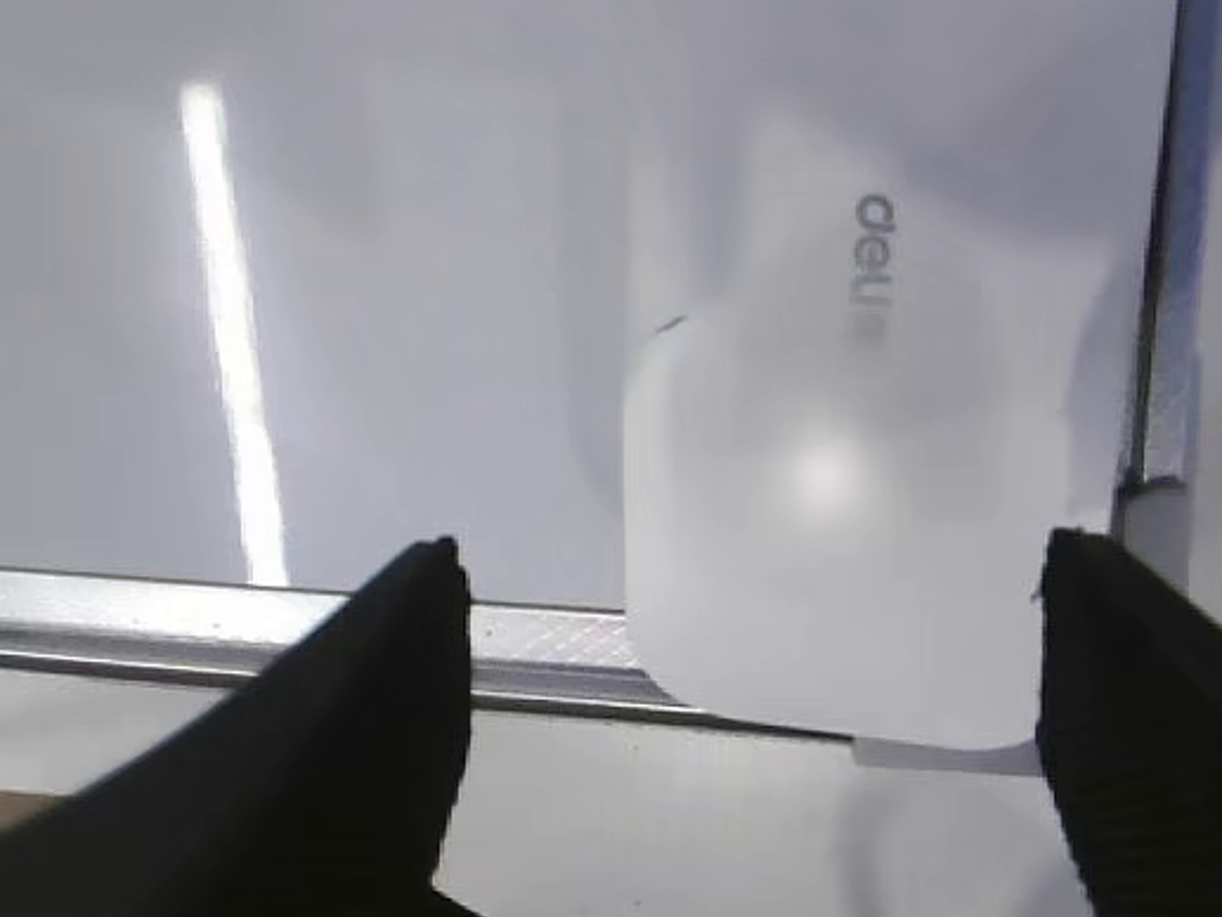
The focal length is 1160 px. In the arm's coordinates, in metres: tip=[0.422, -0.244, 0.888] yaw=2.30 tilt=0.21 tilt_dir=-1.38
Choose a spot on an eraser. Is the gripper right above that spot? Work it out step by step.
Eraser: at (859, 454)
Where the gripper would land: (785, 491)
Offset right in the image: about 0.009 m
Offset up in the image: about 0.005 m
Image right, in the arm's axes = (cos(yaw), sin(yaw)) = (cos(2.30), sin(2.30)) = (-0.666, 0.746)
Image up, in the arm's axes = (-sin(yaw), cos(yaw)) = (-0.746, -0.666)
Move = offset right * image right + offset up * image up = 0.009 * (-0.666, 0.746) + 0.005 * (-0.746, -0.666) = (-0.010, 0.003) m
Goal = tip + move = (0.422, -0.244) + (-0.010, 0.003) = (0.412, -0.241) m
Distance to move = sqrt((-0.010)^2 + 0.003^2) = 0.010 m
Lined up (within 0.02 m)? 0.010 < 0.02, so yes
